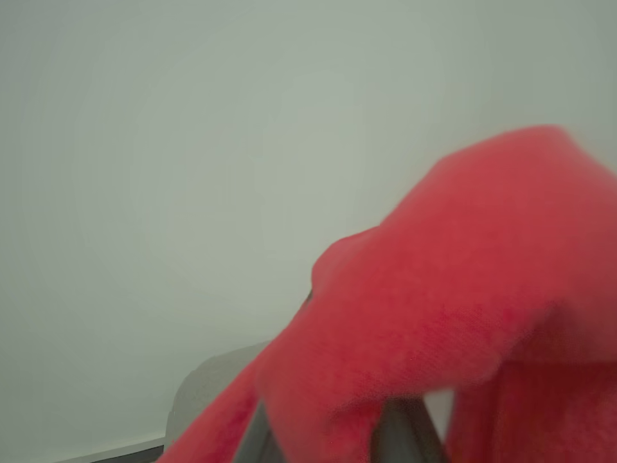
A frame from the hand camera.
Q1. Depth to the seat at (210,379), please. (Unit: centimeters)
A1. 50.8

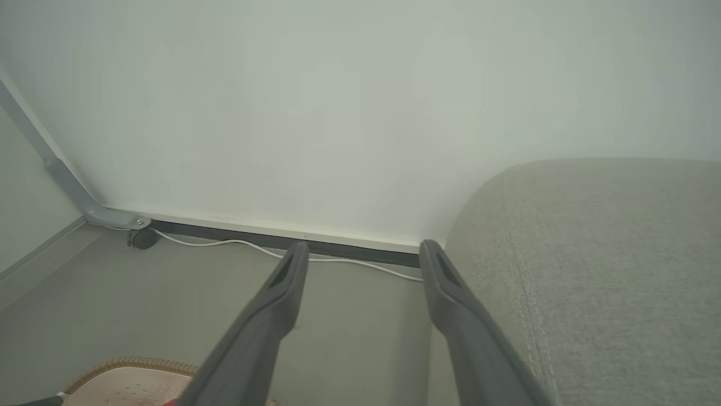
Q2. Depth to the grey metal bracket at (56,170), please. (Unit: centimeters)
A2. 65.9

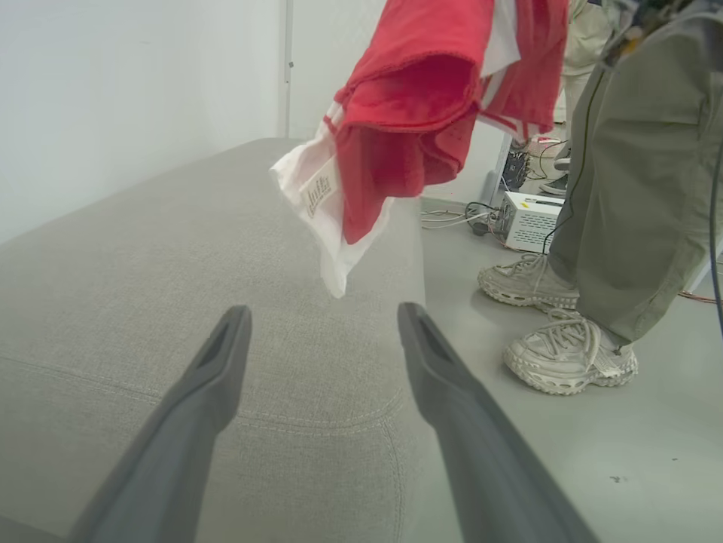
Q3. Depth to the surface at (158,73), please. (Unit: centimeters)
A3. 80.8

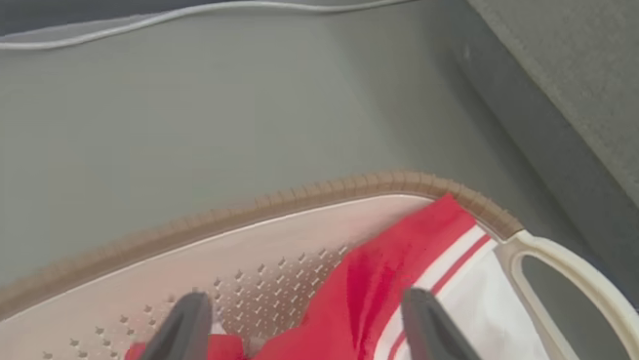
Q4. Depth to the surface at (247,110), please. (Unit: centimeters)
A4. 46.1

